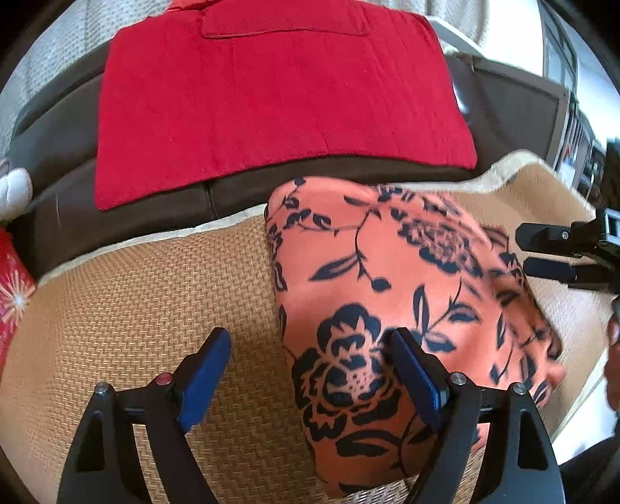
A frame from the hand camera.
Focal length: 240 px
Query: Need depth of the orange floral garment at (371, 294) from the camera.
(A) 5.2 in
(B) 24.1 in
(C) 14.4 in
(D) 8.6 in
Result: (A)
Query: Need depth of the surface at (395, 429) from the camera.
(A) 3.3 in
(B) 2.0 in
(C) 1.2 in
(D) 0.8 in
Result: (A)
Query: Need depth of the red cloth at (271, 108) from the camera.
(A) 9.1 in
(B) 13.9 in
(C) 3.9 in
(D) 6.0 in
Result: (B)
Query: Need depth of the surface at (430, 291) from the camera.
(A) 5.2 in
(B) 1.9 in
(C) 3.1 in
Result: (A)
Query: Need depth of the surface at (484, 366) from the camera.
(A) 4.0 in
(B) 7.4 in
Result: (A)
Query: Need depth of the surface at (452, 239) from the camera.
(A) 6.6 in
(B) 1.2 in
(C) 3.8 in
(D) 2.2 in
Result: (A)
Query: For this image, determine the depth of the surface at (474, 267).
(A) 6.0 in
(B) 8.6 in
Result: (A)
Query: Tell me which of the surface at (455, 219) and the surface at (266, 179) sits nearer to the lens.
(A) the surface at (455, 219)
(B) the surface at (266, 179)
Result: (A)
